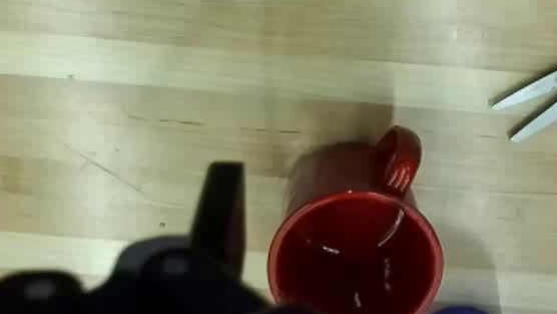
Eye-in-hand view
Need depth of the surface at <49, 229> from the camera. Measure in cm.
48.0 cm.
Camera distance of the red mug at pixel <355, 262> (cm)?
45.0 cm.
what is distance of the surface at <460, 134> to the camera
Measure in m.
0.440 m.
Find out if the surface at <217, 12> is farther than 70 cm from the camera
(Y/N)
N.
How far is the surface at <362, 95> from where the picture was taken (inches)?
17.1 in.
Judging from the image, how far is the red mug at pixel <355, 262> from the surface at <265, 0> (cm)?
16.6 cm.
